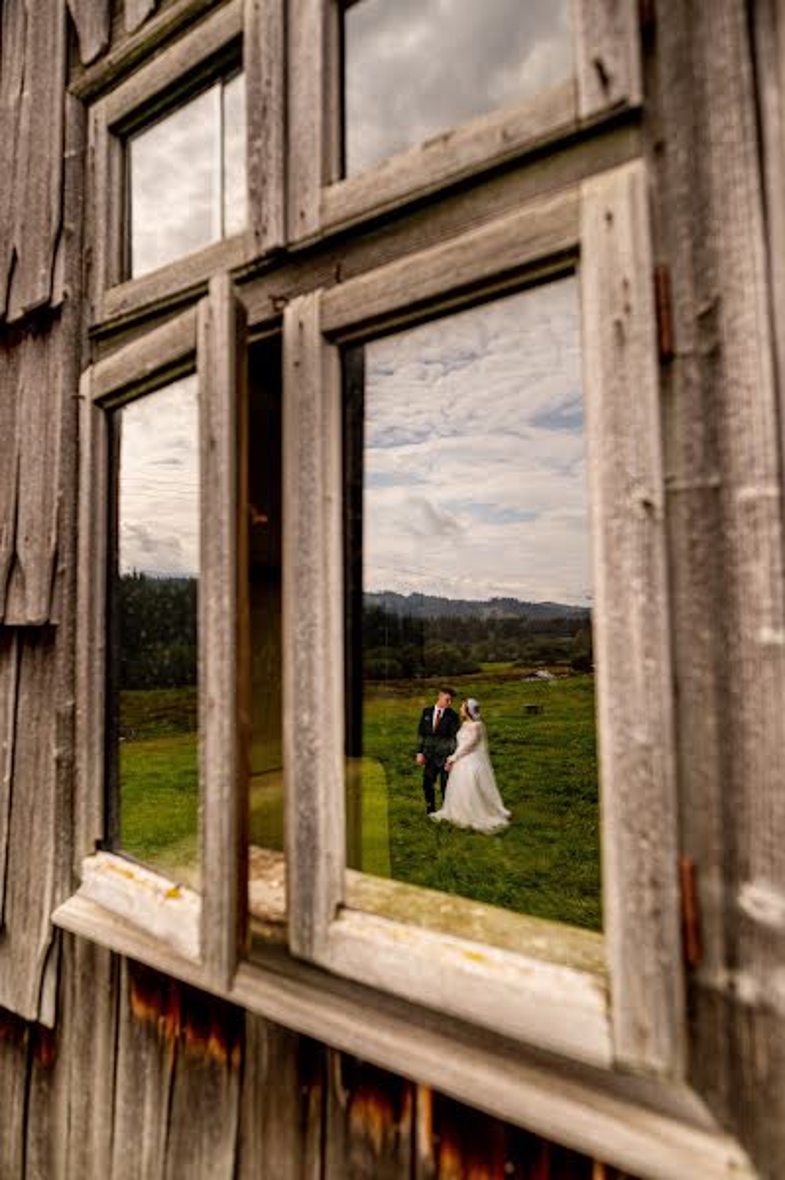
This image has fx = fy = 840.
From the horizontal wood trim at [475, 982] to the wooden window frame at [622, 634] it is 39.1 centimeters.
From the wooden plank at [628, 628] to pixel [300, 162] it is 69.3 centimeters.
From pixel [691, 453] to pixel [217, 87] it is 85.1 centimeters.
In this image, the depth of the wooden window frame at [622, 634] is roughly 81.2 centimeters.
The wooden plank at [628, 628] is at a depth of 81.0 centimeters.
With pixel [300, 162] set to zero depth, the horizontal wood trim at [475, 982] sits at -16.3 centimeters.
